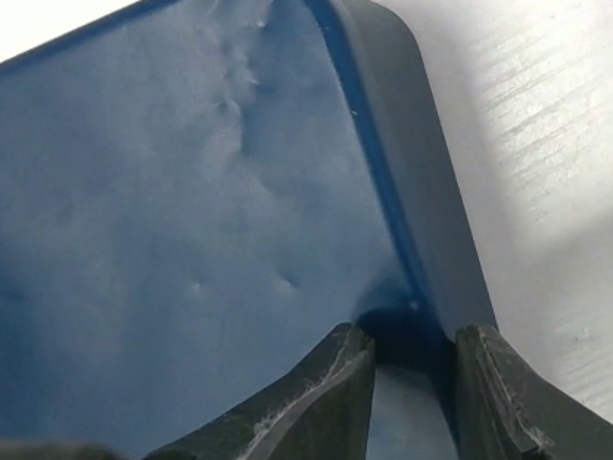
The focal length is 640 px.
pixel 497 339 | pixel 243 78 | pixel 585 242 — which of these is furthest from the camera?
pixel 585 242

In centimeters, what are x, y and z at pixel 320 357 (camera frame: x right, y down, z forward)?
(0.3, 2.4, 11.9)

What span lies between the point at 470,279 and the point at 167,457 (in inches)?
4.57

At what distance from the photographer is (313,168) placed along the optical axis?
0.469 feet

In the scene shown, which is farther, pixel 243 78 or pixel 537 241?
pixel 537 241

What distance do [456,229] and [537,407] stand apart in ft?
0.29

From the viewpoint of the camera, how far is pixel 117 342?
175mm

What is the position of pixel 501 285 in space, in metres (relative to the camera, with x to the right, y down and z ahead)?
(0.061, 0.017, 0.192)

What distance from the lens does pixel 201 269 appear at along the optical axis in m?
0.16

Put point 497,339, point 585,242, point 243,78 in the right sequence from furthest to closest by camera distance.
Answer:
point 585,242 → point 243,78 → point 497,339

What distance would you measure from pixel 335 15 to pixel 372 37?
1.8 cm

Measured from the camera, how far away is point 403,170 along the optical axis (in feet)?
0.46

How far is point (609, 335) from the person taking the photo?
0.589ft

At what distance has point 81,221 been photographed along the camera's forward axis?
6.84 inches

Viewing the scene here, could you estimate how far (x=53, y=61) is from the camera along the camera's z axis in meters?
0.17

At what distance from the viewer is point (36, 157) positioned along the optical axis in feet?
0.57

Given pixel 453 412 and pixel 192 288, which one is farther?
pixel 192 288

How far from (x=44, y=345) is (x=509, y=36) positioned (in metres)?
0.16

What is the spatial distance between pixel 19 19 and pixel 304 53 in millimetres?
165

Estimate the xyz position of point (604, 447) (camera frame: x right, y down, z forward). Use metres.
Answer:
(0.036, 0.026, 0.071)

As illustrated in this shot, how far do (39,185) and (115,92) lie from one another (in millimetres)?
35

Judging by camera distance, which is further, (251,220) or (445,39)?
(445,39)

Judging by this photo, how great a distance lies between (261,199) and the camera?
150mm
